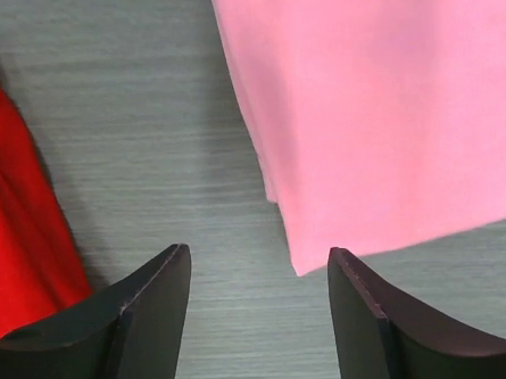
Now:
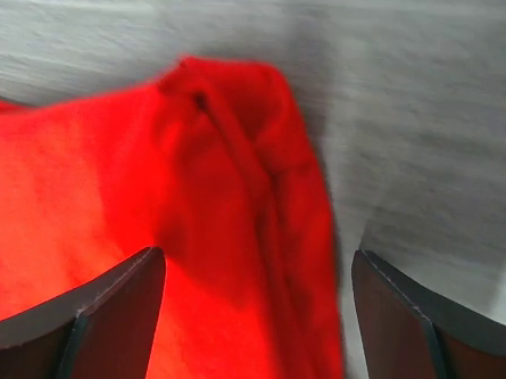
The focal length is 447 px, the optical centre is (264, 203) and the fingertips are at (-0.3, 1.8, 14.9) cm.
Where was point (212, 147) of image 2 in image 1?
out of view
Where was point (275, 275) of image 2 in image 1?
out of view
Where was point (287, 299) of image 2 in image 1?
[9, 188]
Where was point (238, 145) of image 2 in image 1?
out of view
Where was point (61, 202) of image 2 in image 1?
out of view
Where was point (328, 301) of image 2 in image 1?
[41, 188]
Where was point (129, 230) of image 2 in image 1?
out of view
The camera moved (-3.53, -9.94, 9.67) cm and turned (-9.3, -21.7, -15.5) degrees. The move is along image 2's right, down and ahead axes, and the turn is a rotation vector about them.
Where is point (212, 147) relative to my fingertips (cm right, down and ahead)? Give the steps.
Same point in image 1: out of view, so can't triangulate
Depth by eye: about 13.6 cm
Right of the camera = (x - centre x) * depth / focal length = (212 - 264) * 13.6 / 447 = -1.6 cm
Down from the camera = (y - centre y) * depth / focal length = (147 - 203) * 13.6 / 447 = -1.7 cm
Offset = (right, down, depth) - fingertips = (-1.6, -1.7, 13.6) - (-0.3, 1.8, 14.9) = (-1.3, -3.5, -1.3) cm
Would the fingertips close on that exact spot? no
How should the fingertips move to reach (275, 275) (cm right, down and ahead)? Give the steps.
Same point in image 1: out of view, so can't triangulate
Depth by eye: about 14.6 cm
Right of the camera = (x - centre x) * depth / focal length = (275 - 264) * 14.6 / 447 = 0.4 cm
Down from the camera = (y - centre y) * depth / focal length = (275 - 203) * 14.6 / 447 = 2.4 cm
Offset = (right, down, depth) - fingertips = (0.4, 2.4, 14.6) - (-0.3, 1.8, 14.9) = (0.7, 0.6, -0.3) cm
Would the fingertips close on that exact spot? yes
